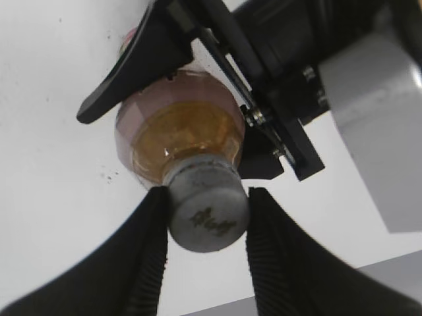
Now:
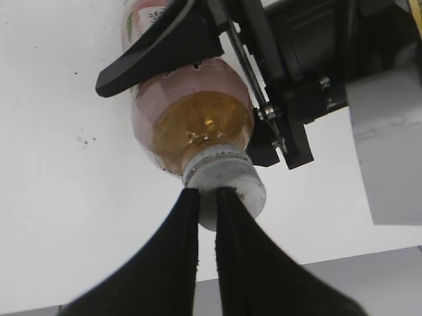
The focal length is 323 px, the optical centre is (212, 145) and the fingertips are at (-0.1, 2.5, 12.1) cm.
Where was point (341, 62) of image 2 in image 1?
[322, 45]
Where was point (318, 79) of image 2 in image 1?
[301, 70]
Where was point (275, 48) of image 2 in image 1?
[247, 47]
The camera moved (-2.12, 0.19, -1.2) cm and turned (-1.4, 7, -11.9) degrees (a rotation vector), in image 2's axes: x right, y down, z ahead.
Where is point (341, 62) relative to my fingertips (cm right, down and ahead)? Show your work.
Same point in image 1: (322, 45)
Lens distortion: small
With the camera's turn undone = (322, 45) rotated by (1.4, -7, 11.9) degrees = (299, 60)
Shift in x = 299 − 341 = -42 px
Pixels from centre = 299 − 212 = 87 px
Depth = (focal length × move right − pixels from centre × move ahead) ÷ shift = (323 × (-2.12) − 87 × (-1.2)) ÷ (-42) = (-684.76 − (-104.4)) ÷ (-42) = -580.36 ÷ (-42) = 13.8 cm
Right of the camera = (x − centre x) × depth ÷ focal length = (341 − 212) × 13.8 ÷ 323 = 5.5 cm
Down from the camera = (y − centre y) × depth ÷ focal length = (62 − 145) × 13.8 ÷ 323 = -3.5 cm
Offset = (right, down, depth) − fingertips = (5.5, -3.5, 13.8) − (-0.1, 2.5, 12.1) = (5.6, -6.0, 1.7) cm
Would the fingertips close on that exact spot? no
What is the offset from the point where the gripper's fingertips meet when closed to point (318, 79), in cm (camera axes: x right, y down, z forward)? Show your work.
Same point in image 1: (301, 70)
Lens distortion: small
With the camera's turn undone = (301, 70) rotated by (1.4, -7, 11.9) degrees = (274, 79)
Shift in x = 274 − 318 = -44 px
Pixels from centre = 274 − 212 = 62 px
Depth = (focal length × move right − pixels from centre × move ahead) ÷ shift = (323 × (-2.12) − 62 × (-1.2)) ÷ (-44) = (-684.76 − (-74.4)) ÷ (-44) = -610.36 ÷ (-44) = 13.9 cm
Right of the camera = (x − centre x) × depth ÷ focal length = (318 − 212) × 13.9 ÷ 323 = 4.6 cm
Down from the camera = (y − centre y) × depth ÷ focal length = (79 − 145) × 13.9 ÷ 323 = -2.8 cm
Offset = (right, down, depth) − fingertips = (4.6, -2.8, 13.9) − (-0.1, 2.5, 12.1) = (4.7, -5.3, 1.8) cm
Would the fingertips close on that exact spot? no
